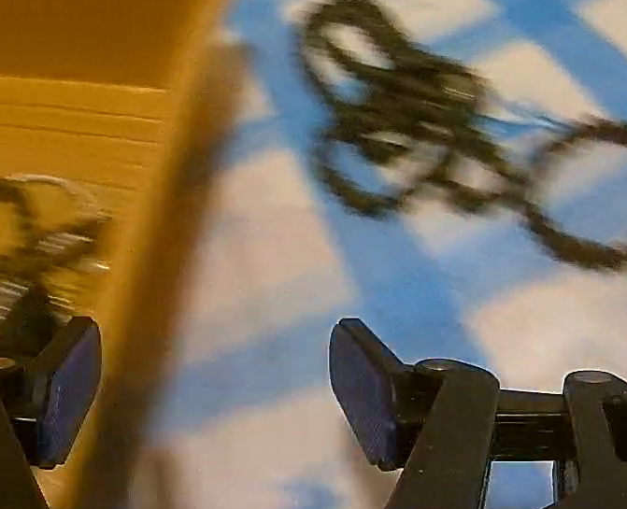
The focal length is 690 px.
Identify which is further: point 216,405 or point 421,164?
point 421,164

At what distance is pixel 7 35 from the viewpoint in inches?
13.22

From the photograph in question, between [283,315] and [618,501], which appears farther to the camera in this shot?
[283,315]

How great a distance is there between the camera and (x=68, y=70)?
348mm

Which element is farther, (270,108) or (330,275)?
(270,108)

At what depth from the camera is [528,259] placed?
0.224 metres

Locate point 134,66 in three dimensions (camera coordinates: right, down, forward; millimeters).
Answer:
(-92, -97, 343)

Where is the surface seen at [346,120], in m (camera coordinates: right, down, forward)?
(0.014, -0.057, 0.293)

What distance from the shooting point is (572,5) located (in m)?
0.297

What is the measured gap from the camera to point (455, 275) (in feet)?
0.752

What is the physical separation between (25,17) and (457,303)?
263 millimetres

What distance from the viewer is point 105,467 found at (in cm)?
21.8

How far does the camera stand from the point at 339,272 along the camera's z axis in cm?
24.5

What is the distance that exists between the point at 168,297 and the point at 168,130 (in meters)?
0.064

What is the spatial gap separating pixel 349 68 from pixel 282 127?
44mm

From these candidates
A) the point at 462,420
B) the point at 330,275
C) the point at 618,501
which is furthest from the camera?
the point at 330,275

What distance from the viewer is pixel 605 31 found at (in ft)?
0.919

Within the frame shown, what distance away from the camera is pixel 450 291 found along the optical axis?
0.743 feet

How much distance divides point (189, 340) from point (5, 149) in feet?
0.516

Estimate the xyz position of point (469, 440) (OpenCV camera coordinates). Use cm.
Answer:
(1.9, 2.3, 8.1)

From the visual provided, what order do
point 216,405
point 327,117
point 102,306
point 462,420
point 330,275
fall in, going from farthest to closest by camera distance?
point 327,117
point 330,275
point 216,405
point 102,306
point 462,420

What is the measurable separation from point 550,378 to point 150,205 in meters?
0.136

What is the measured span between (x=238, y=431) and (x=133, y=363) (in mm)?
54
